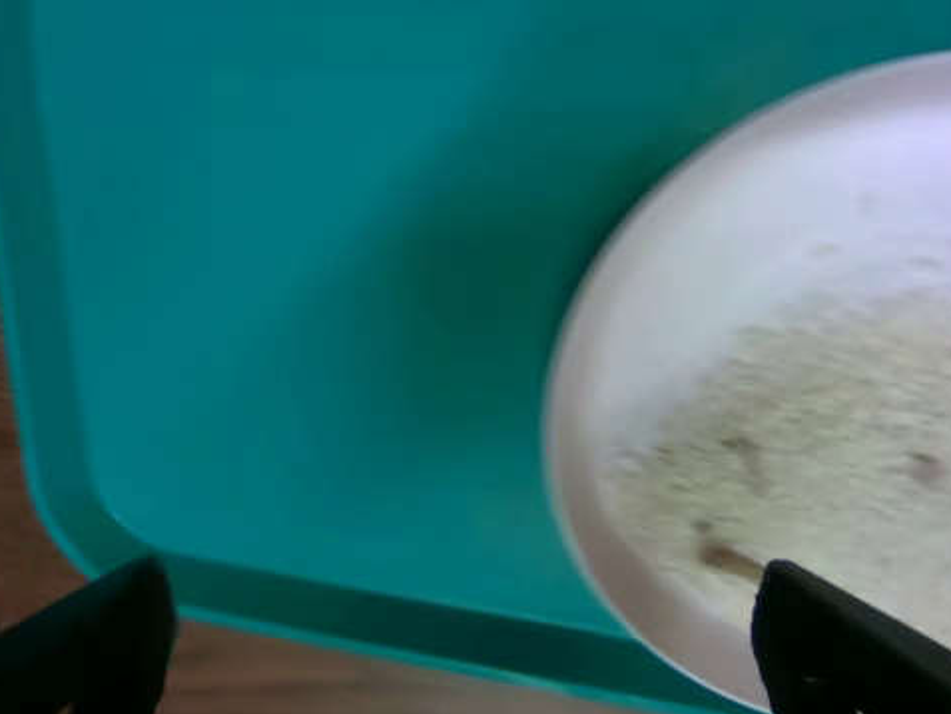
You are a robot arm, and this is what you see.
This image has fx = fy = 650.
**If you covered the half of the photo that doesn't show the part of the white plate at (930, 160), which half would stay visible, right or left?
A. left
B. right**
B

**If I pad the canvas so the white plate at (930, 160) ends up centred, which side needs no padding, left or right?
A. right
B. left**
B

